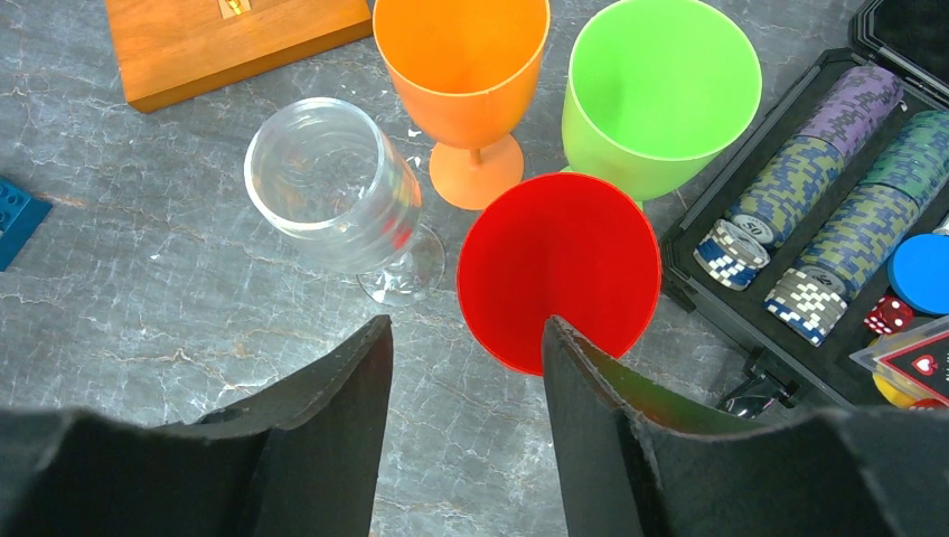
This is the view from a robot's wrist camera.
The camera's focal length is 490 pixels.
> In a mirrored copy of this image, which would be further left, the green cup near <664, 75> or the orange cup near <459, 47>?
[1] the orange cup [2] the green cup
2
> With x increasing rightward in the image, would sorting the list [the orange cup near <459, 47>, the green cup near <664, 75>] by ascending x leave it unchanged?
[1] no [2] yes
2
